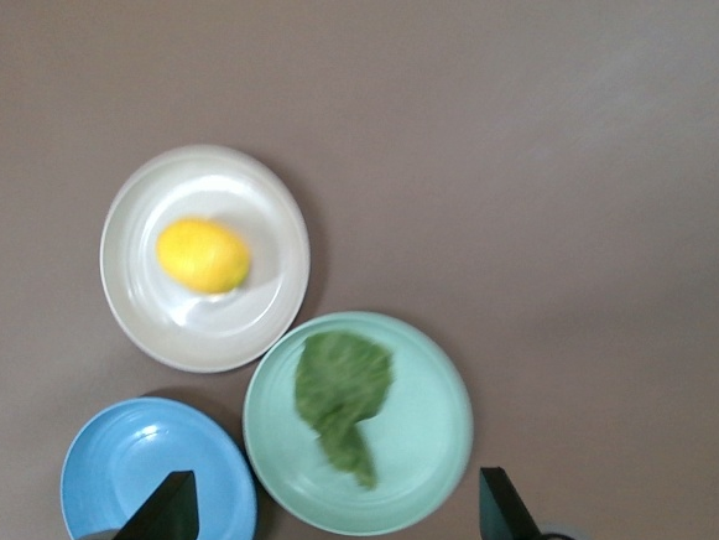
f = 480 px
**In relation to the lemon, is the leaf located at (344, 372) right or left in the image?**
right

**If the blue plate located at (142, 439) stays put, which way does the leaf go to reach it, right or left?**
left

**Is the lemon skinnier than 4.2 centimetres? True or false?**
false

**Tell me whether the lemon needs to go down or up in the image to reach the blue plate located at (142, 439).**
down

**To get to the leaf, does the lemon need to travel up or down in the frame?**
down

